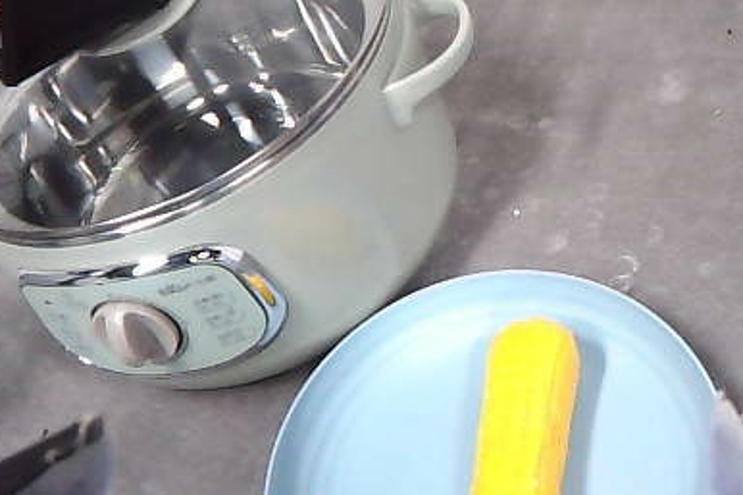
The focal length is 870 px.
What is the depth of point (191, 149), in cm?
53.4
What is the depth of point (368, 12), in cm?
40.6
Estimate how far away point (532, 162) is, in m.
0.502
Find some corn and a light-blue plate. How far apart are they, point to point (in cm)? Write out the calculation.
Corn: at (532, 357), depth ≈ 37.2 cm
Light-blue plate: at (374, 449), depth ≈ 40.8 cm
Offset across the image ≈ 8.4 cm
Depth offset = 40.8 - 37.2 = 3.6 cm
Distance = √(offset across the image² + depth offset²) = √(8.4² + 3.6²) = 9.1 cm
